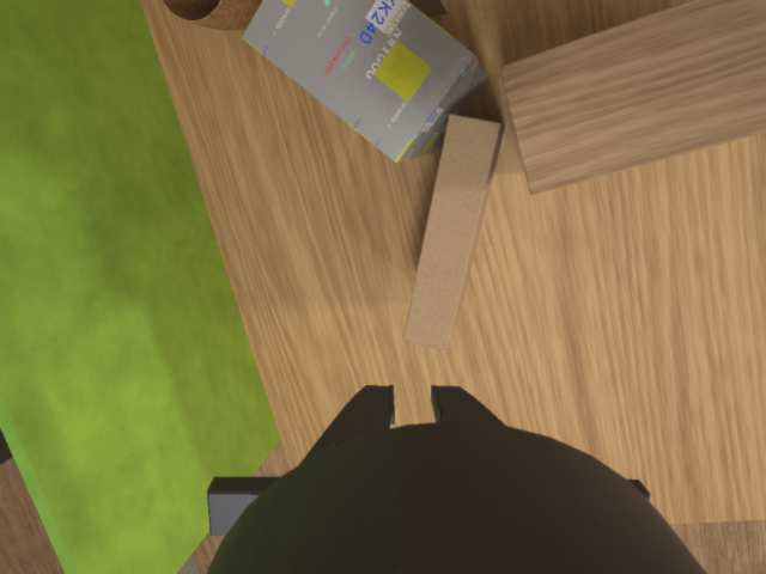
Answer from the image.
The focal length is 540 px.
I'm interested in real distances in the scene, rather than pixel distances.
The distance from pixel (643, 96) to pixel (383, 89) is 0.162 m.
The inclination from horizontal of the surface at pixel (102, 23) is 90 degrees.
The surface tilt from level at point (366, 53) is 0 degrees.
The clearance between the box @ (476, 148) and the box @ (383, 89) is 0.005 m.
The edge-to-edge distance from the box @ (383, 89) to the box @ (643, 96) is 0.018 m.
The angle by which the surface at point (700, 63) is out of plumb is 90 degrees.
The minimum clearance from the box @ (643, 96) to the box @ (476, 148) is 0.009 m.
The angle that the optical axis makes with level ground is 69 degrees.
